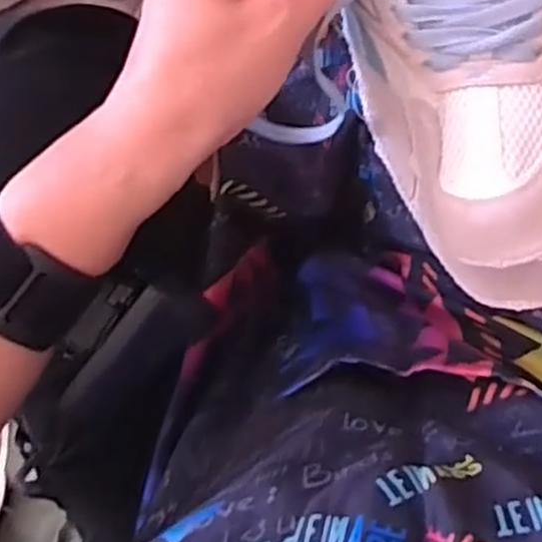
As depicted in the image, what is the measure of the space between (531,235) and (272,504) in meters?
0.151

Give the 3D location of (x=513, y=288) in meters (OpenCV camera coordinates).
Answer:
(0.114, 0.008, 0.345)

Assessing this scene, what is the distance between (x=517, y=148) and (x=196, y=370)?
0.203 m

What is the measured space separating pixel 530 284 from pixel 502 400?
0.180 feet

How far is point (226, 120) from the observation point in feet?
0.952

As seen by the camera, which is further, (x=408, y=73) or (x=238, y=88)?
(x=408, y=73)

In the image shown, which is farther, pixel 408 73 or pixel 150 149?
pixel 408 73

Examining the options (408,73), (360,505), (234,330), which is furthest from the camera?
(234,330)

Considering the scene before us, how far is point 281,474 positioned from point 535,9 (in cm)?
21.8

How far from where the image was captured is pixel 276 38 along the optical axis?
28.9 centimetres

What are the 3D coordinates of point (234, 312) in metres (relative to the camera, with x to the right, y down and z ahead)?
(-0.020, 0.022, 0.433)

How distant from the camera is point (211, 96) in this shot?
281mm

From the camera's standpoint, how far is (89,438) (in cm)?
42.3

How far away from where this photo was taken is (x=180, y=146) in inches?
11.24

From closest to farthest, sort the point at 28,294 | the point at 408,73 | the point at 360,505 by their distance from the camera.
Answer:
the point at 360,505 < the point at 28,294 < the point at 408,73

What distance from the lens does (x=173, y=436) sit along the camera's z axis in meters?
0.407

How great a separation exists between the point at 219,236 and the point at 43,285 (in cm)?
14.4

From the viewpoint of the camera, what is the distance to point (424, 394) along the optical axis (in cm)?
35.6

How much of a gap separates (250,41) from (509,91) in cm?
11.6

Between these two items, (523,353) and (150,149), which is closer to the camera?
(150,149)

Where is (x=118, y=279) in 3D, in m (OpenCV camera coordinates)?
(-0.064, 0.003, 0.326)

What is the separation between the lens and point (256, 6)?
0.931ft

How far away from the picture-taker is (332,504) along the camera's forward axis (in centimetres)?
27.1
